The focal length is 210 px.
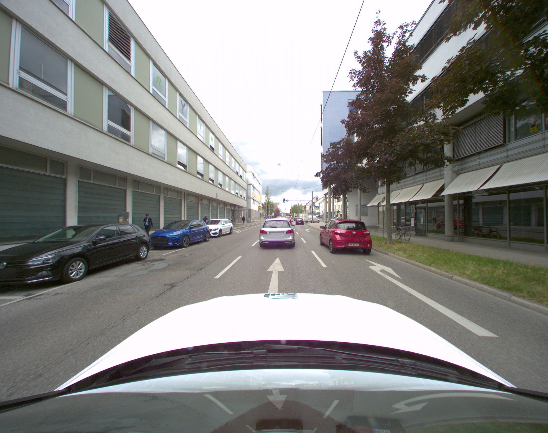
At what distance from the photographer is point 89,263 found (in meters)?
5.62

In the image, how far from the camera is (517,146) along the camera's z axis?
365 inches

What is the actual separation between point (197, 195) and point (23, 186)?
15.2 m

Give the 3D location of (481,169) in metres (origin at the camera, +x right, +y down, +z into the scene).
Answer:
(10.69, -2.37, 10.77)

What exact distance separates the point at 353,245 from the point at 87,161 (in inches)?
473

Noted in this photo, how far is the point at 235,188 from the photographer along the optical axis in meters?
37.2

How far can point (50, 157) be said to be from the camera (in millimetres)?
8479

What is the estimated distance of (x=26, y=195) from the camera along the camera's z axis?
303 inches

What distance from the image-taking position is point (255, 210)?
203 ft

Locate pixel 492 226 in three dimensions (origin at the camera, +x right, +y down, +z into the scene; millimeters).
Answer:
(15716, 782, 14981)

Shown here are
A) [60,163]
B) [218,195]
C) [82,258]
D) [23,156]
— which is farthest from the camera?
[218,195]

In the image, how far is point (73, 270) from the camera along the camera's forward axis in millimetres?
5127

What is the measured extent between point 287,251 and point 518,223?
54.6ft

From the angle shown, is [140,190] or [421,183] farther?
[421,183]

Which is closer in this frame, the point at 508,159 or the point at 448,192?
the point at 508,159

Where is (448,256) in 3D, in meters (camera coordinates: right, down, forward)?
(5.55, 1.34, 6.68)

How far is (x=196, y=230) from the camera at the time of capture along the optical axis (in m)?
12.1

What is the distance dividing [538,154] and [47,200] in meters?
20.1

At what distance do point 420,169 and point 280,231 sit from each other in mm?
13761

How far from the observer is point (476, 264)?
5.87 metres

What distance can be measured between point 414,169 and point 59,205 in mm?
22000

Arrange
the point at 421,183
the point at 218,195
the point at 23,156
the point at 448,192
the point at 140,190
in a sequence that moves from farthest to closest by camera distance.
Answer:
the point at 218,195, the point at 421,183, the point at 140,190, the point at 448,192, the point at 23,156

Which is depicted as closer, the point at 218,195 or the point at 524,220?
the point at 524,220
